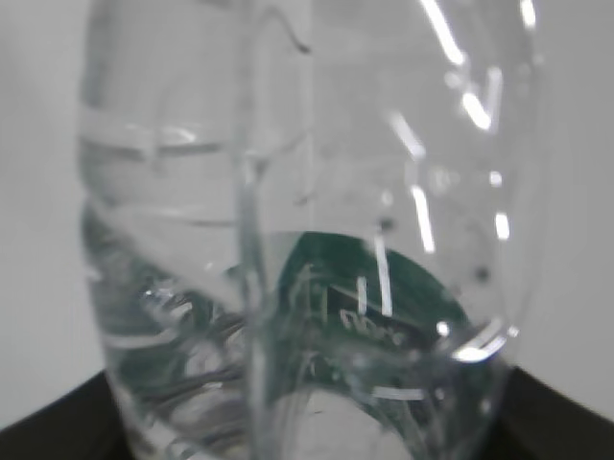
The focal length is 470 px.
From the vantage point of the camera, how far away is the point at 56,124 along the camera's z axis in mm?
386

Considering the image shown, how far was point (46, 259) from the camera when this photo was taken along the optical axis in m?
0.376

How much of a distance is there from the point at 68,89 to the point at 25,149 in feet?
0.211

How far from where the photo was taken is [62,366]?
0.390 m

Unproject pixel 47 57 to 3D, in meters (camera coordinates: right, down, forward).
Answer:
(-0.203, -0.122, 0.369)

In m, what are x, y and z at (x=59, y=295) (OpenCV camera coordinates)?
(-0.207, 0.068, 0.393)

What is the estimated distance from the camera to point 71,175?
1.327 ft

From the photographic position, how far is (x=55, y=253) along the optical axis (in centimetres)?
39.0

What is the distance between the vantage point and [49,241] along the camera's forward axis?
0.382m

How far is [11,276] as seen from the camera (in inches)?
12.95

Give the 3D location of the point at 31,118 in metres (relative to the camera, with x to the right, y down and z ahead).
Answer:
(-0.212, -0.073, 0.362)

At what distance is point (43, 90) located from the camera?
1.232 feet

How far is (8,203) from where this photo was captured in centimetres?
33.0
